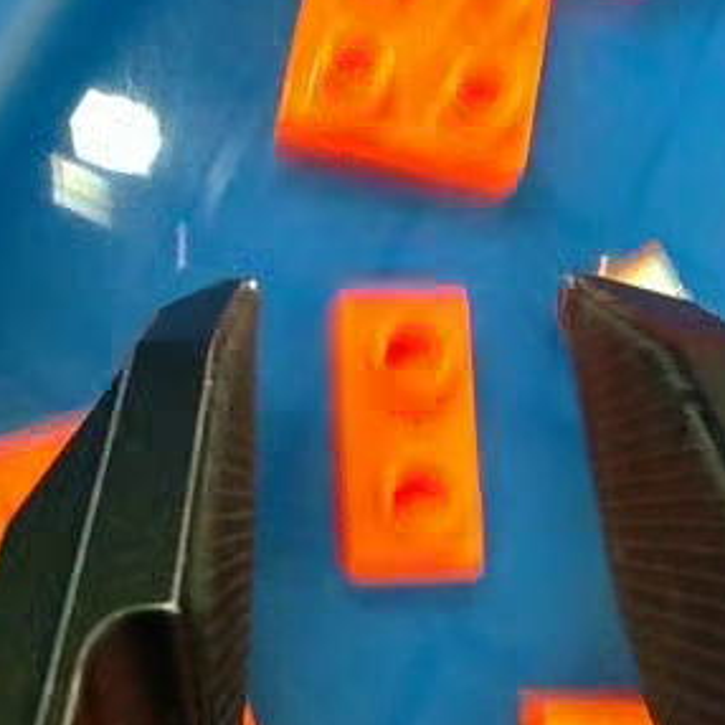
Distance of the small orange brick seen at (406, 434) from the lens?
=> Its depth is about 12 cm.
